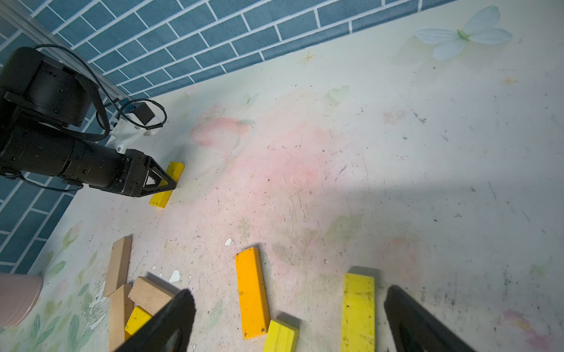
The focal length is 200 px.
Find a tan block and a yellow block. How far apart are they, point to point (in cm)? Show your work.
Tan block: at (149, 296), depth ≈ 29.2 cm
Yellow block: at (357, 329), depth ≈ 18.4 cm
Difference across the image ≈ 26.8 cm
Depth difference = 29.2 - 18.4 = 10.8 cm
Total distance = √(difference across the image² + depth difference²) = √(26.8² + 10.8²) = 28.9 cm
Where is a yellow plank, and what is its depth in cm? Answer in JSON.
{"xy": [283, 333], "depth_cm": 20.6}
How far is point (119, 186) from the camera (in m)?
0.311
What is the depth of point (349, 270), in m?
0.221
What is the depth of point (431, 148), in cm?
24.4
